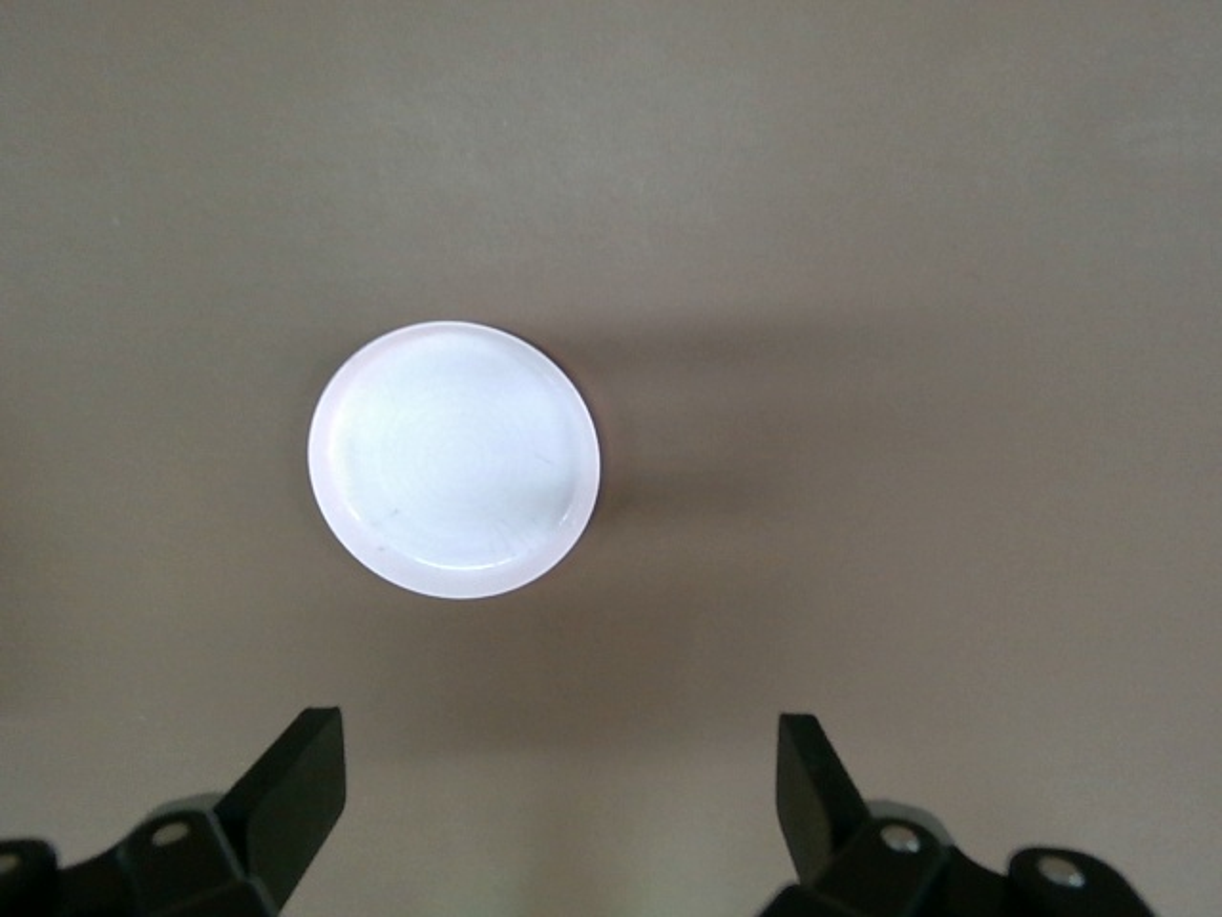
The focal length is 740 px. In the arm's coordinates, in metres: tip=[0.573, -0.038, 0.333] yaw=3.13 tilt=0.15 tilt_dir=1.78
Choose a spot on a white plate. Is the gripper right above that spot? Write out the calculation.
White plate: pixel (451, 438)
Going straight down, the gripper lands at: (577, 425)
Gap right in the picture ≈ -0.083 m
Gap up in the picture ≈ -0.009 m
Picture right, in the arm's axes = (cos(yaw), sin(yaw)) = (cos(3.13), sin(3.13)) = (-1.000, 0.012)
Picture up, in the arm's axes = (-sin(yaw), cos(yaw)) = (-0.012, -1.000)
Move = gap right × picture right + gap up × picture up = -0.083 × (-1.000, 0.012) + (-0.009) × (-0.012, -1.000) = (0.083, 0.008) m
Target = tip + move = (0.573, -0.038) + (0.083, 0.008) = (0.656, -0.030) m
Distance to move = √(0.083² + 0.008²) = 0.083 m
Lined up (within 0.02 m)? 0.083 ≥ 0.02, so no
